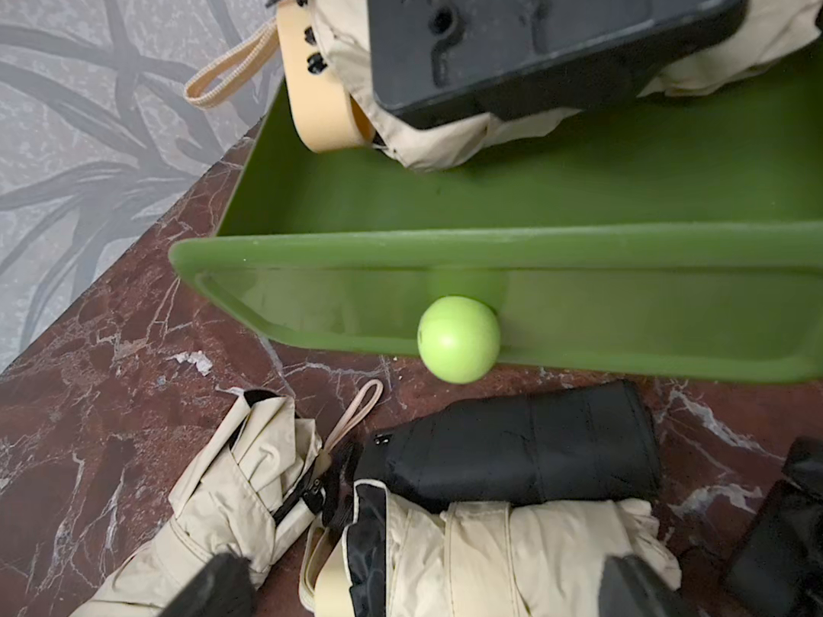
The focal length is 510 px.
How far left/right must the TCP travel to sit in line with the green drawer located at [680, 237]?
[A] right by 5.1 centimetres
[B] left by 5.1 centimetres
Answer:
A
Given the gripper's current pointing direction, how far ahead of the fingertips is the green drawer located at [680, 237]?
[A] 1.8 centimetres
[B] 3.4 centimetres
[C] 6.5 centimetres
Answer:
B
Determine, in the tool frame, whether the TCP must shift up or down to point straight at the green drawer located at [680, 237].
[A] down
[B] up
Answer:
B
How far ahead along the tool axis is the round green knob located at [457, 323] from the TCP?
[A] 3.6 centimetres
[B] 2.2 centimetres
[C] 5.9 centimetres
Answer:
C
